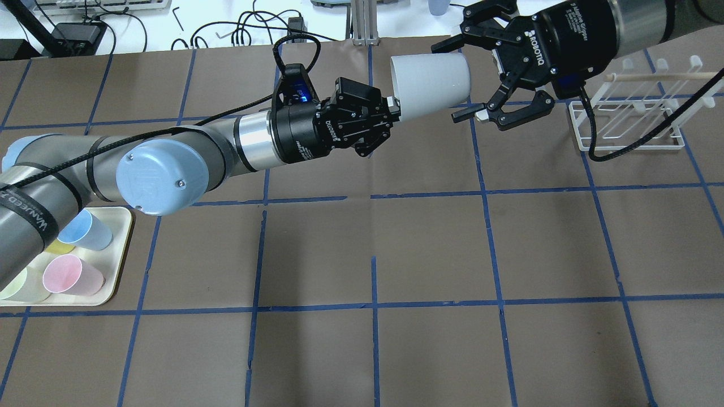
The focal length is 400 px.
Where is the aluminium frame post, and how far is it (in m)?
(364, 12), 0.973 m
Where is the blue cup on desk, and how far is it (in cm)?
(436, 7), 118.0 cm
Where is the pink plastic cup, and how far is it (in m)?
(64, 273), 0.805 m
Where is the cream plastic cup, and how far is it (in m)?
(30, 288), 0.778 m
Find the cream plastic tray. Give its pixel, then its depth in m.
(110, 260), 0.851 m
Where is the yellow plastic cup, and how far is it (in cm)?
(56, 246), 82.9 cm
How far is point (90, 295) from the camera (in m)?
0.821
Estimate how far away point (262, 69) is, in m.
1.043
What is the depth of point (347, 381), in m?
0.728
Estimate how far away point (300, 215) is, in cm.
87.3
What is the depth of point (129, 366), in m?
0.761
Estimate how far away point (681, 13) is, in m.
0.373
